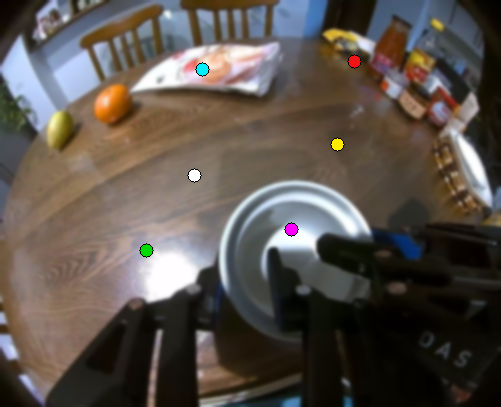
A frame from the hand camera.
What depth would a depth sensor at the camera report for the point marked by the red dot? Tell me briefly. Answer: 0.341 meters.
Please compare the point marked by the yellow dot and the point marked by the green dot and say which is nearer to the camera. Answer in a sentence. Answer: The closer one is the point marked by the green dot.
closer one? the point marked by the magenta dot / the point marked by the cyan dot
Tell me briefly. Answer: Going with the point marked by the magenta dot.
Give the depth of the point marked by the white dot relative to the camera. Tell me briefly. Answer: Close to 0.177 meters.
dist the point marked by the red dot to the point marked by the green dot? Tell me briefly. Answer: Roughly 0.579 meters in a straight line.
